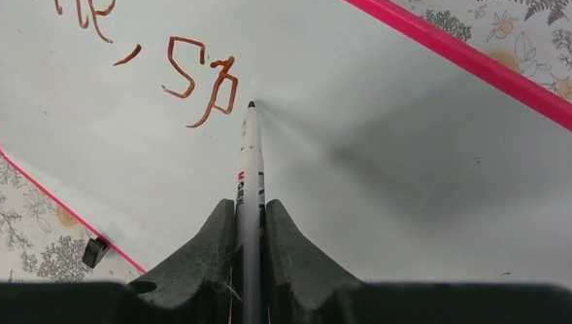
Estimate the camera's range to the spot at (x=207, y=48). approximately 18.6 centimetres
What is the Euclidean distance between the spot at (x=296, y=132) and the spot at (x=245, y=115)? approximately 2.7 centimetres
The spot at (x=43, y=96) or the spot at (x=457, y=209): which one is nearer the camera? the spot at (x=457, y=209)
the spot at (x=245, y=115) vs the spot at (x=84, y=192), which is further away the spot at (x=84, y=192)
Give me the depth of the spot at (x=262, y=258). approximately 11.6 centimetres
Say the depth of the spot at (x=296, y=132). approximately 18.9 centimetres
